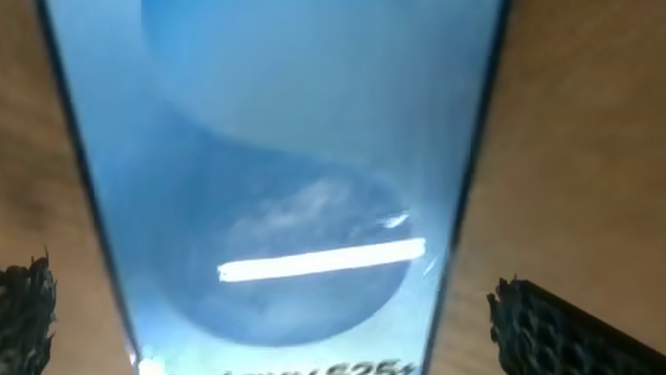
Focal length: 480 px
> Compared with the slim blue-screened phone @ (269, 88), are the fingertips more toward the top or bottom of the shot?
bottom
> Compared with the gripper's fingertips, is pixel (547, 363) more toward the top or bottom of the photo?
bottom
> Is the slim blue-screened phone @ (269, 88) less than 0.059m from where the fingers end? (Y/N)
Y
